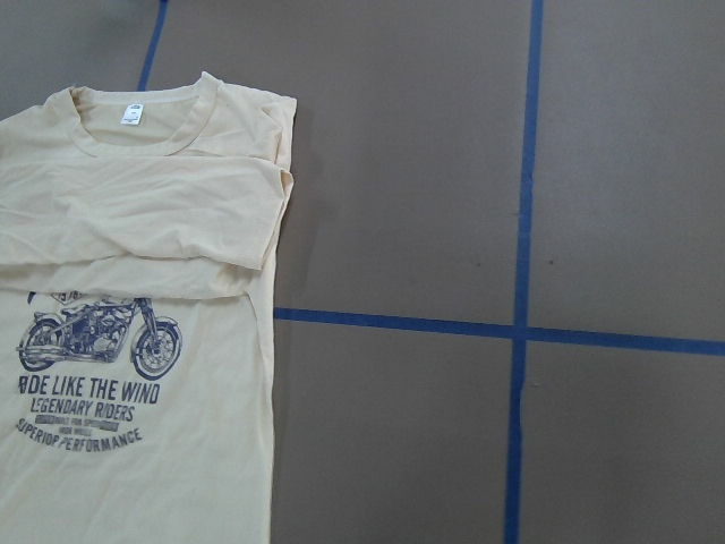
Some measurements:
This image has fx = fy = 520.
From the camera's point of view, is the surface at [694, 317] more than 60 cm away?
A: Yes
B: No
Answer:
B
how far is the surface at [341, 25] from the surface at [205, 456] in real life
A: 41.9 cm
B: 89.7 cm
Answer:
A
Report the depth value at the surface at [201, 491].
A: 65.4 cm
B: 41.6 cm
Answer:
B
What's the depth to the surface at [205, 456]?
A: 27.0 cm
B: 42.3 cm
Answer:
B
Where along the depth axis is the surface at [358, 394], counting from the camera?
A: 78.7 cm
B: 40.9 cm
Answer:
B
